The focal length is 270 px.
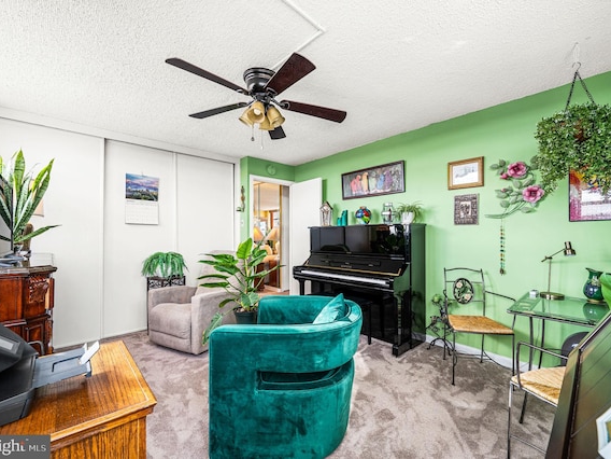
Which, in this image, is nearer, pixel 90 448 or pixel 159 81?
pixel 90 448

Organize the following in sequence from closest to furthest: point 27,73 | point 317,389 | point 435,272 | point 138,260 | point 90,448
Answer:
point 90,448 → point 317,389 → point 27,73 → point 435,272 → point 138,260

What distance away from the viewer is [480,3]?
1.44m

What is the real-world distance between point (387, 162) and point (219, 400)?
3151 millimetres

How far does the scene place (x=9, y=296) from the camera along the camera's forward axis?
66.5 inches

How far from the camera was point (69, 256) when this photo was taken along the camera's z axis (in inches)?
127

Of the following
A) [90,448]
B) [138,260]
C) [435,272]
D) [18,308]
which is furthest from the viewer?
[138,260]

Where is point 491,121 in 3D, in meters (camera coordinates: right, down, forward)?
(1.86, -1.08, 2.61)

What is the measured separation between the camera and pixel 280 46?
6.07ft

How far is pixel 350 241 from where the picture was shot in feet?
11.3

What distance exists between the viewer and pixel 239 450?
1.40m

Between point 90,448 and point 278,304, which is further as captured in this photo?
point 278,304

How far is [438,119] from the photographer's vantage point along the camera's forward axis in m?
2.92

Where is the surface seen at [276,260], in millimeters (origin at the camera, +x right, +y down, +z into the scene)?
(-610, 687, 6149)

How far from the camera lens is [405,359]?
2.61 metres

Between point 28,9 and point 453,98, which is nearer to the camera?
point 28,9

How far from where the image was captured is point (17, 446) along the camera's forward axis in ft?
2.25

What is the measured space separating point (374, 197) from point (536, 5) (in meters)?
2.40

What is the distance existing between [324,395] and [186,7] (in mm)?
2239

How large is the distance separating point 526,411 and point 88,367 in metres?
2.53

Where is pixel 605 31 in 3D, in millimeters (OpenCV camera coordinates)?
(1883, -1238, 1596)

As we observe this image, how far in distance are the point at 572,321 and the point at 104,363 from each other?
2467 millimetres

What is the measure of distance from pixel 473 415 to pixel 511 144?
7.63ft
